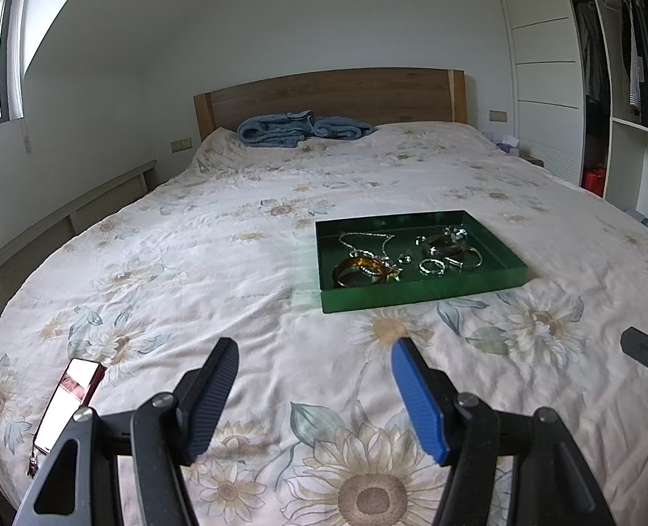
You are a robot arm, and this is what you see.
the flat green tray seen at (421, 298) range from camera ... 14.1 in
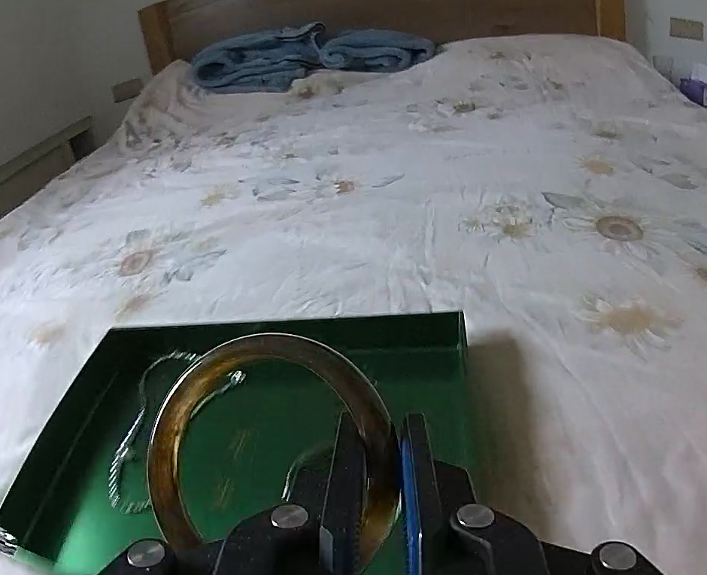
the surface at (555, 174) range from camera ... 22.0 in
